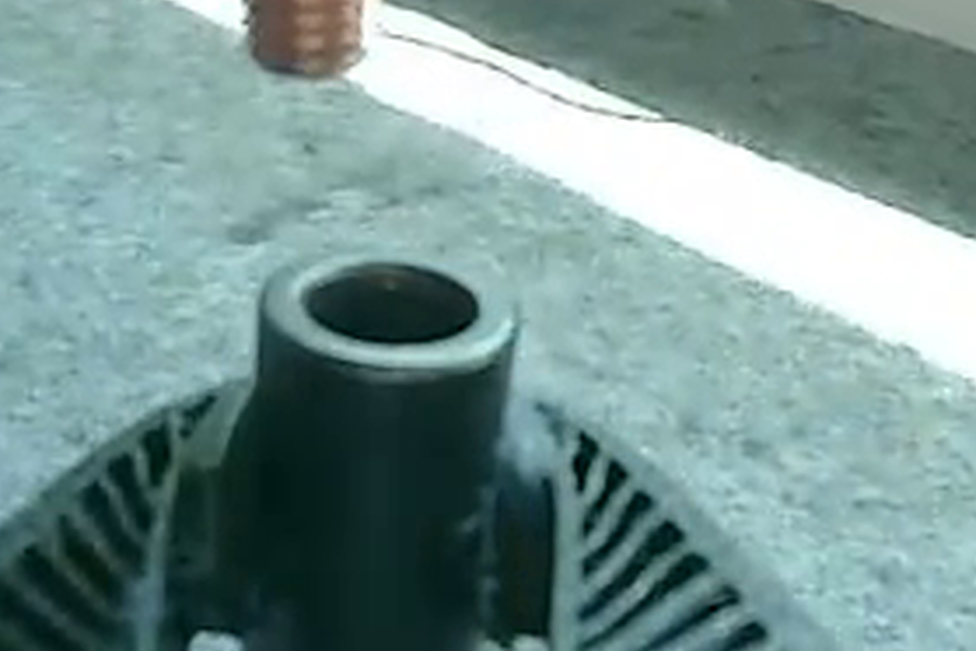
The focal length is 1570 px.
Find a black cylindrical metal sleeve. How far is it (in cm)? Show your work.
Pixel: (365, 446)
Edges: (232, 502), (489, 533)
Size in pixels = √((489 − 232)² + (533 − 502)²) = 259 px
True size ≈ 1.9 cm
Depth = focal length × true size / size in pixels = 1570 × 1.9 / 259 = 11.5 cm
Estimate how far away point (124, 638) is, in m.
0.098
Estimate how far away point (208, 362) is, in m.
0.341
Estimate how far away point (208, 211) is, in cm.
39.5
